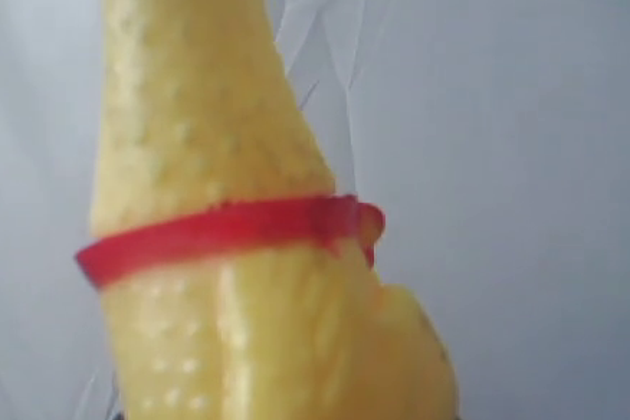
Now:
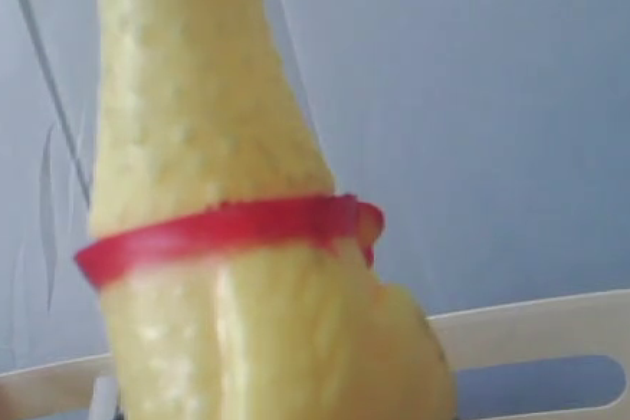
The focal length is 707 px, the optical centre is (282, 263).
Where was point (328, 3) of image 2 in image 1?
[396, 234]
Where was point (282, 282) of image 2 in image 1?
moved
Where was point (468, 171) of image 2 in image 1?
[497, 390]
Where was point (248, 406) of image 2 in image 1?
moved
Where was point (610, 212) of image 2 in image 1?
out of view
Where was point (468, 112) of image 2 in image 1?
[503, 341]
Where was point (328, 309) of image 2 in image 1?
moved
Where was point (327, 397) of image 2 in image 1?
moved
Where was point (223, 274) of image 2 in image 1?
moved
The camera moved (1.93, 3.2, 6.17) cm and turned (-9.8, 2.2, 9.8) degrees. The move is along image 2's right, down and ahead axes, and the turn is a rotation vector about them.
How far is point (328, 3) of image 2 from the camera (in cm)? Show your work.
Match in image 1: (396, 234)
Lens distortion: small
With the camera's turn undone = (396, 234) rotated by (9.8, -2.2, -9.8) degrees = (354, 95)
Disparity in y = 95 − 3 = 92 px
Pixels from centre = 95 − 263 = -168 px
Depth = (focal length × move down − pixels from centre × move ahead) ÷ disparity = (707 × 3.2 − (-168) × 6.17) ÷ 92 = (2262.4 − (-1036.56)) ÷ 92 = 3298.96 ÷ 92 = 35.9 cm
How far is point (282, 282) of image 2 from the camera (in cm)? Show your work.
Match in image 1: it moved, so can't triangulate
Depth by eye ≈ 8.0 cm
